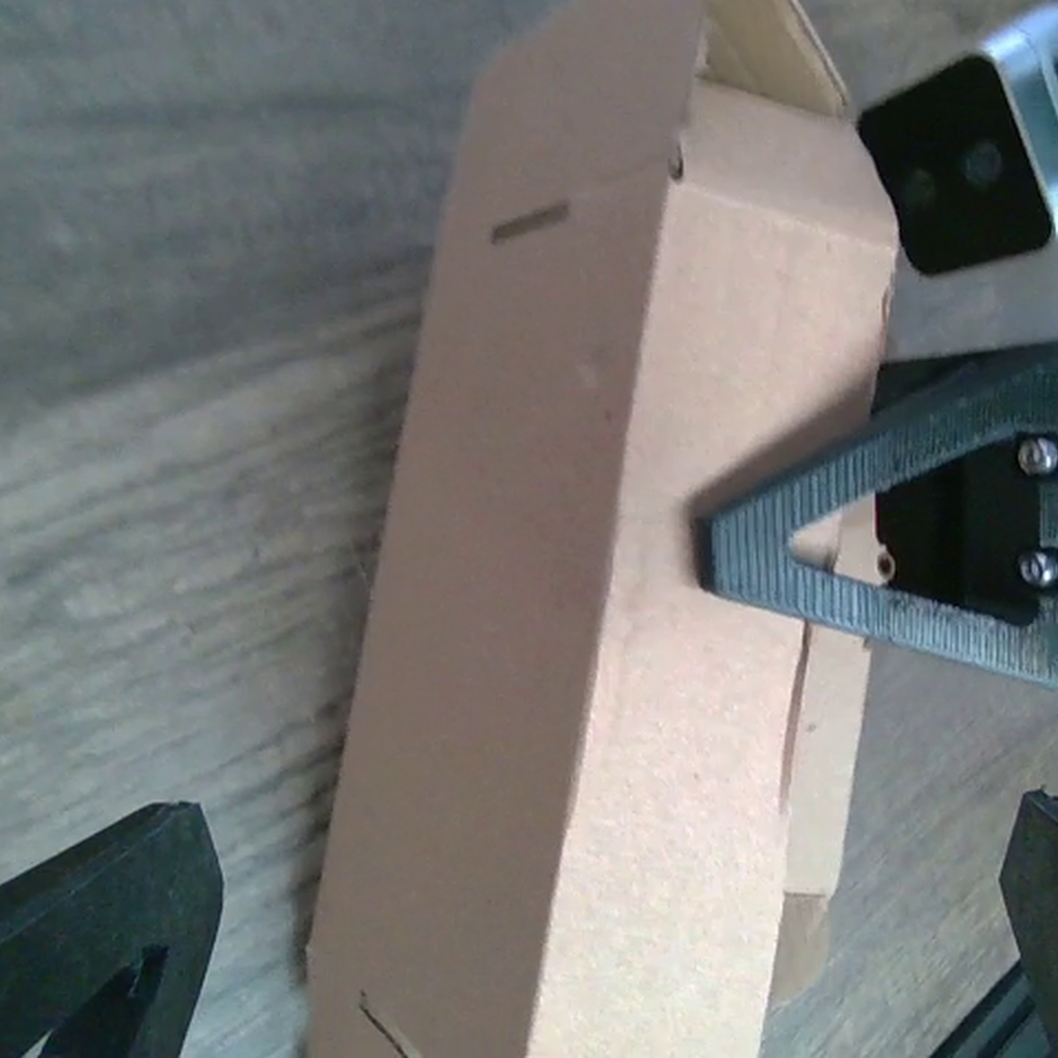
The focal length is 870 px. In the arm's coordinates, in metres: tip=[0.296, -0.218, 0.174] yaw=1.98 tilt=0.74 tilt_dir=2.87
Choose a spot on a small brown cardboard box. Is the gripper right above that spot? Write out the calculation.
Small brown cardboard box: at (560, 858)
Spot straight below the gripper: (315, 726)
Gap right in the image ≈ 0.020 m
Gap up in the image ≈ -0.015 m
Image right, in the arm's axes = (cos(yaw), sin(yaw)) = (cos(1.98), sin(1.98)) = (-0.398, 0.917)
Image up, in the arm's axes = (-sin(yaw), cos(yaw)) = (-0.917, -0.398)
Move = gap right · image right + gap up · image up = 0.020 · (-0.398, 0.917) + (-0.015) · (-0.917, -0.398) = (0.006, 0.024) m
New position = tip + move = (0.296, -0.218) + (0.006, 0.024) = (0.302, -0.194) m
Distance to move = √(0.006² + 0.024²) = 0.025 m
Lined up (within 0.02 m)? 0.025 ≥ 0.02, so no
